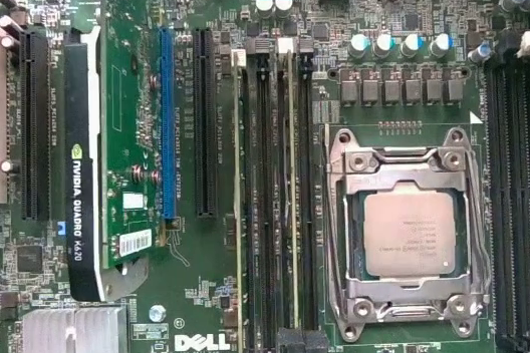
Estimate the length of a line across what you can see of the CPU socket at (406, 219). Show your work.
Real span ≈ 8.3 cm
Opposite edges: (404, 148), (410, 321)
Apparent span = √((410 - 404)² + (321 - 148)²) = 173 px
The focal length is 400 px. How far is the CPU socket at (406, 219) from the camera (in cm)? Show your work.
Distance from the camera = focal length · real span / apparent span = 400 · 8.3 / 173 = 19.2 cm
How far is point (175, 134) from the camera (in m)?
0.195
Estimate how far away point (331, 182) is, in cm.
19.4
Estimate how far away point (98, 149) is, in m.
0.125
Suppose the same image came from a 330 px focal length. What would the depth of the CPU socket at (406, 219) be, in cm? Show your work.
Distance from the camera = focal length · real span / apparent span = 330 · 8.3 / 173 = 15.8 cm
